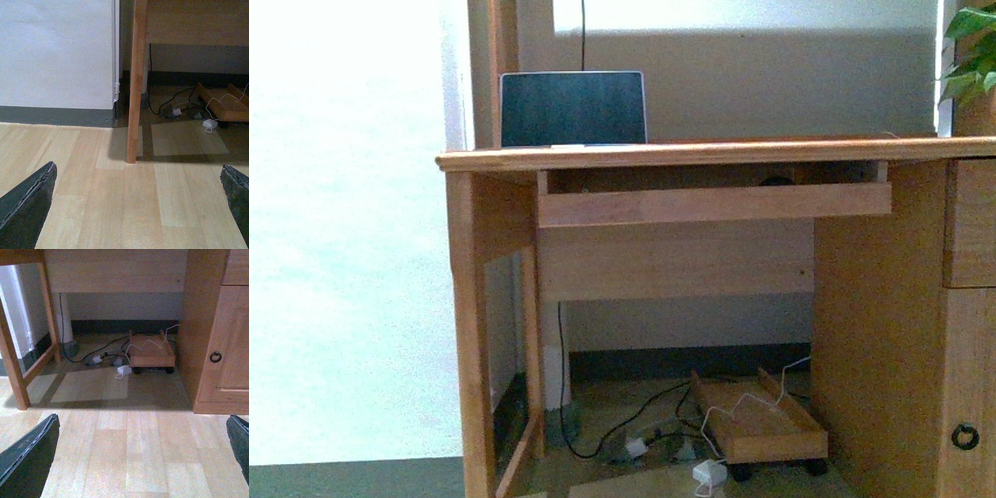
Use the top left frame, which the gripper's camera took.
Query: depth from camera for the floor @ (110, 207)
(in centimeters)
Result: 68.8 cm.
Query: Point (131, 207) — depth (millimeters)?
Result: 689 mm.
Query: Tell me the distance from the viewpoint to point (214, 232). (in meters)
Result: 0.613 m.
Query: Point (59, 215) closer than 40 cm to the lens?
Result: No.
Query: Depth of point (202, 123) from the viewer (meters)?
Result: 1.161 m.
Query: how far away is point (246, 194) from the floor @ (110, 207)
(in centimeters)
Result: 66.2 cm.
